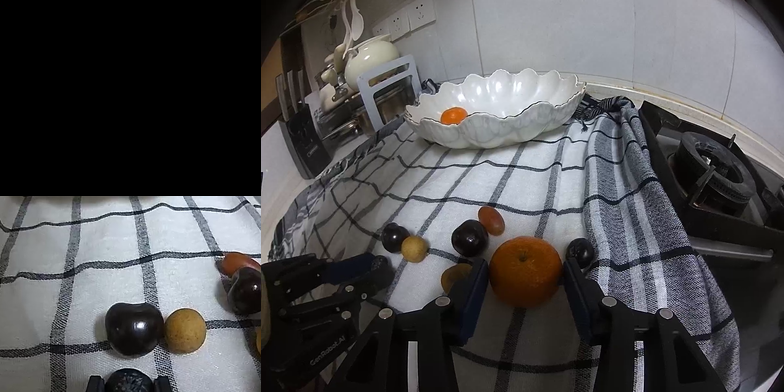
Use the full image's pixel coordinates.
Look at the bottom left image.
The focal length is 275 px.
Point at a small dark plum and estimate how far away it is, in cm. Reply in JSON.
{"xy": [129, 391], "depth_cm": 11.7}
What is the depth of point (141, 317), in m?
0.132
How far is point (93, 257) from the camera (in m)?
0.187
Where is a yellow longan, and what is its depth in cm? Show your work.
Position in the image: (185, 331)
Opposite edges: (185, 308), (185, 353)
Apparent span = 353 − 308 = 45 px
Physical span ≈ 2.3 cm
Depth = focal length × physical span ÷ apparent span = 275 × 2.3 ÷ 45 = 14.1 cm
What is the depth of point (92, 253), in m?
0.190
